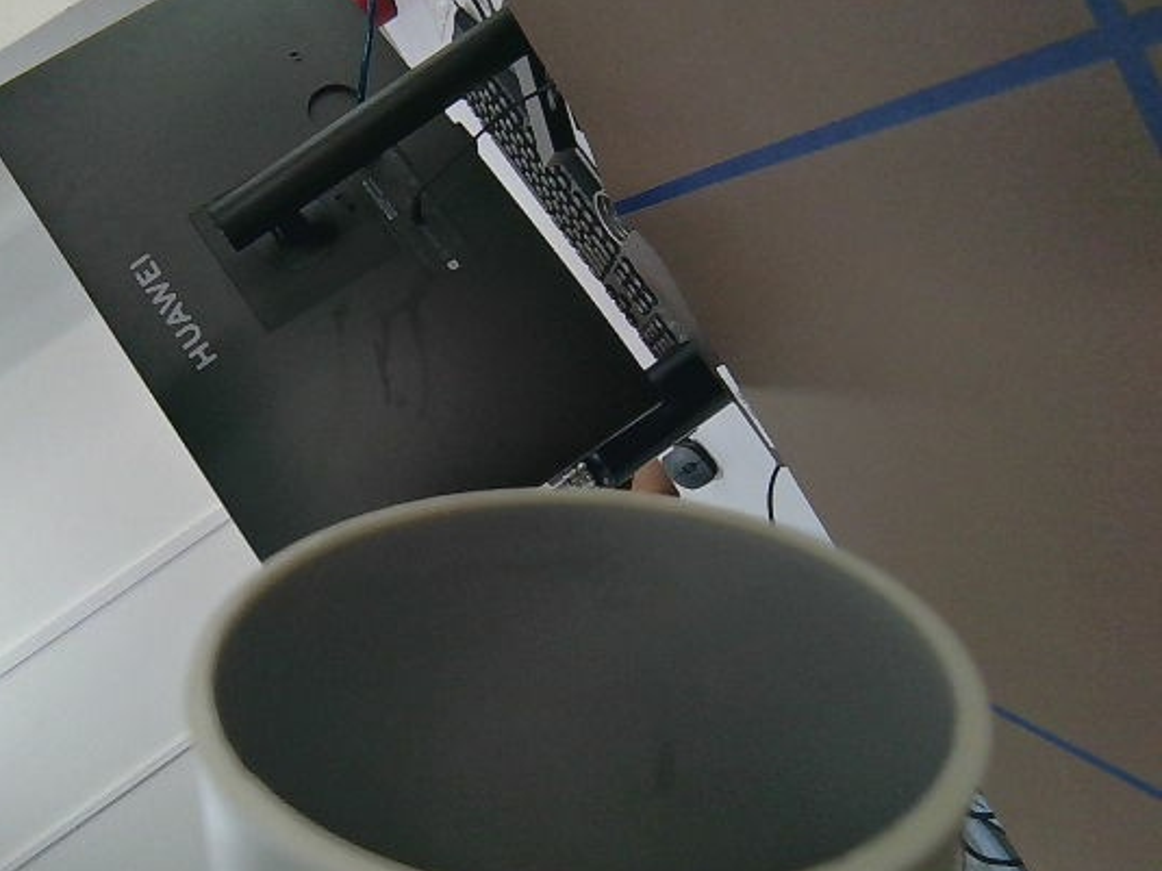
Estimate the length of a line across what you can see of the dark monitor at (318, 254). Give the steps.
Physical span ≈ 30.7 cm
Edge pixels: (139, 369), (470, 157)
Span in the image = √((470 - 139)² + (369 - 157)²) = 393 px
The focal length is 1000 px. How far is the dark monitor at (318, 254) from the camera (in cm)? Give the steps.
Depth = focal length · physical span / span in the image = 1000 · 30.7 / 393 = 78.1 cm
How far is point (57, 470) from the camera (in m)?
2.473
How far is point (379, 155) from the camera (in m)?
0.731
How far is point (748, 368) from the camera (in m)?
0.673
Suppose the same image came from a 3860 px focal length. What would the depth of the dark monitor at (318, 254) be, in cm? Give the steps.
Depth = focal length · physical span / span in the image = 3860 · 30.7 / 393 = 301.5 cm
